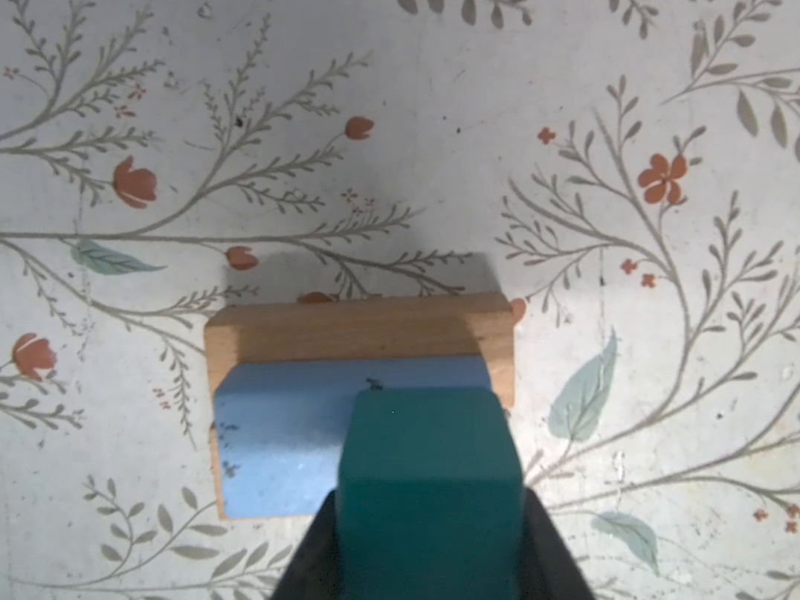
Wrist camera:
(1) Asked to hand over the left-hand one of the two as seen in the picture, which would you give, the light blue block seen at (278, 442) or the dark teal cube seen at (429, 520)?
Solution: the light blue block
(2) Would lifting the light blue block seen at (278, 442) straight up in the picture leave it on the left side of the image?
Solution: yes
